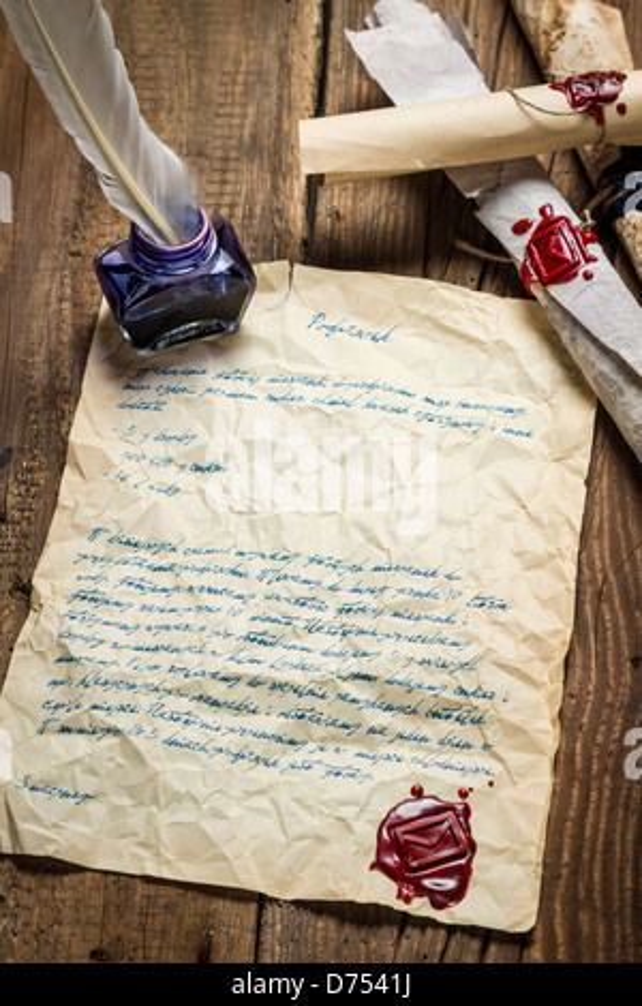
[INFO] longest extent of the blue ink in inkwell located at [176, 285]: 2.3 inches
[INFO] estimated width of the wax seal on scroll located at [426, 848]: 1.6 inches
